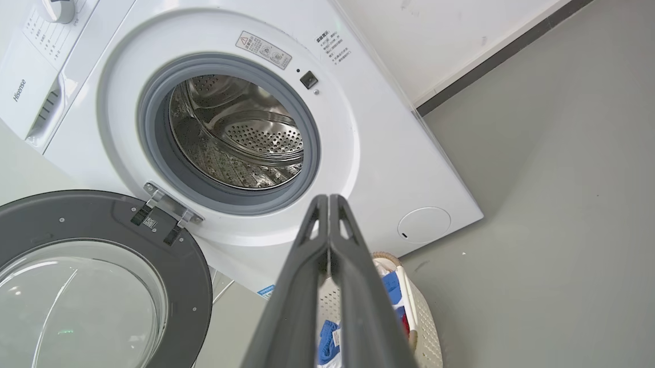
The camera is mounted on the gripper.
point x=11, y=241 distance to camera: 44 centimeters.
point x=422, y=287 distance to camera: 63 centimeters.
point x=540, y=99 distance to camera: 75 centimeters.
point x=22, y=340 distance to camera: 43 centimeters.
